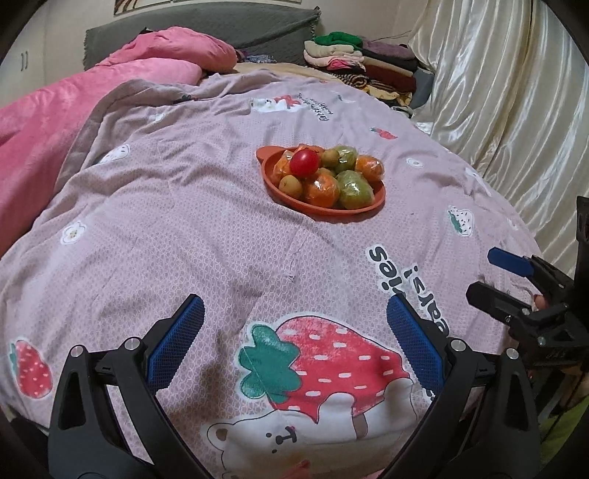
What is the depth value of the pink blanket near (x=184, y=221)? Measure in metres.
0.193 metres
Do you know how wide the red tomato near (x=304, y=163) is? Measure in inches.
1.2 inches
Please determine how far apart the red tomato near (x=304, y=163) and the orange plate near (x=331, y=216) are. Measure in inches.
2.4 inches
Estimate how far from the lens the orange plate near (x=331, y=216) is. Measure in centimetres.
23.4 centimetres
